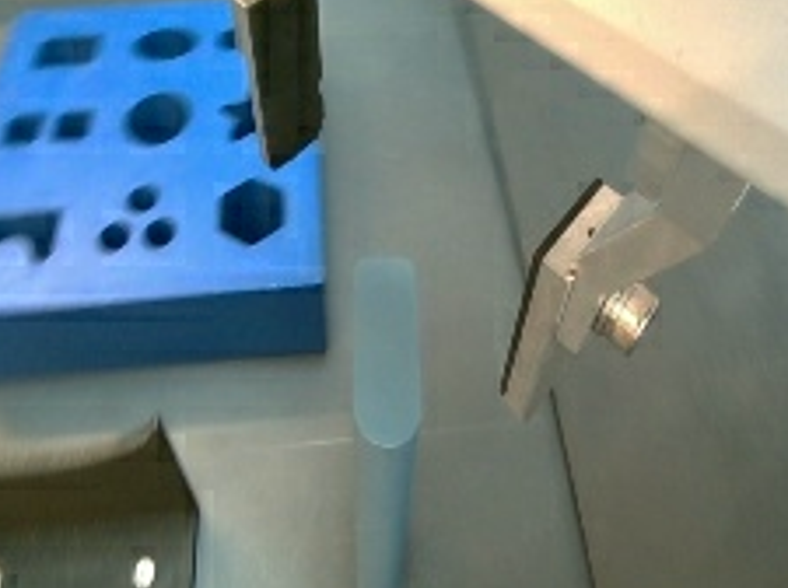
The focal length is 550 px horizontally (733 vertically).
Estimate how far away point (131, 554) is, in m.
0.28
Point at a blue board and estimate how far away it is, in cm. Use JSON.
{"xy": [113, 201], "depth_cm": 33.2}
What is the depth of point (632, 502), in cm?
27.4
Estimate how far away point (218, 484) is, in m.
0.31
